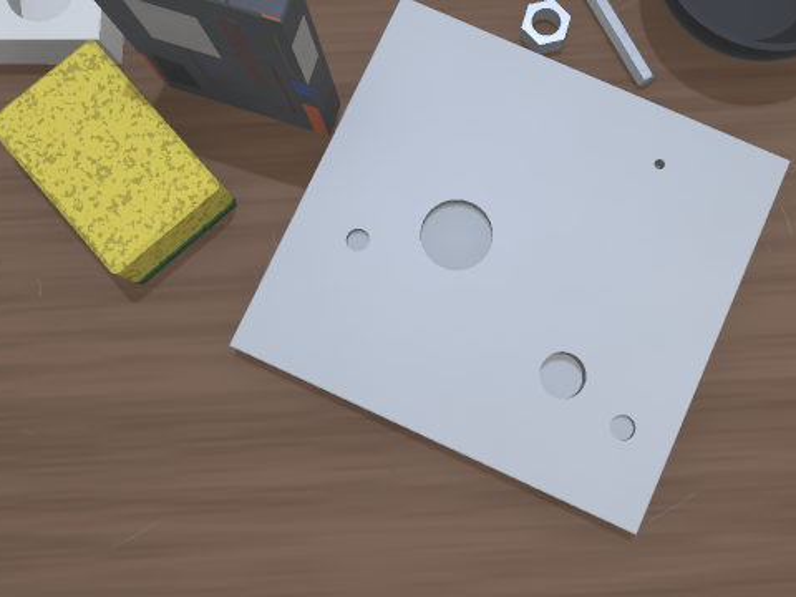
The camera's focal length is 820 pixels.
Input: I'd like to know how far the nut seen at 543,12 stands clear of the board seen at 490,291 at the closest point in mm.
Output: 5
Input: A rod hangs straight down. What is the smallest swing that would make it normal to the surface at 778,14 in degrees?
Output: 0
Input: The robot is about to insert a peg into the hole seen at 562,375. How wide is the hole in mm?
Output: 19
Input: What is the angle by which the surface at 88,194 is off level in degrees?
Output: 0
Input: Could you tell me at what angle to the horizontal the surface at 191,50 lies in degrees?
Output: 90
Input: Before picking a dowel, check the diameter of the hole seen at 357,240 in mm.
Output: 10
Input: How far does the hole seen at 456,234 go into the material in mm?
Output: 6
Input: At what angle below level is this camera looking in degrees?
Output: 81
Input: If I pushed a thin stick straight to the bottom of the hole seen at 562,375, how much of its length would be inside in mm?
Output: 10
